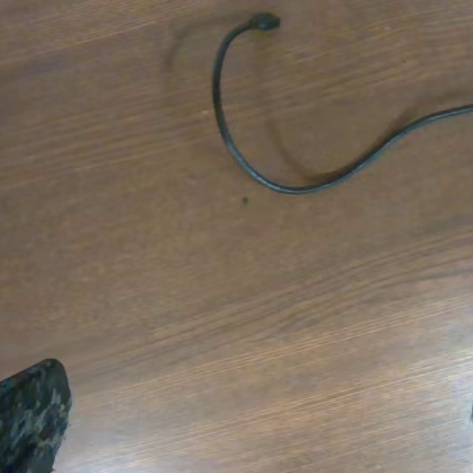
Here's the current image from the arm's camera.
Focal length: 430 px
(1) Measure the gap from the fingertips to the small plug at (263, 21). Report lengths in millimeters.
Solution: 329
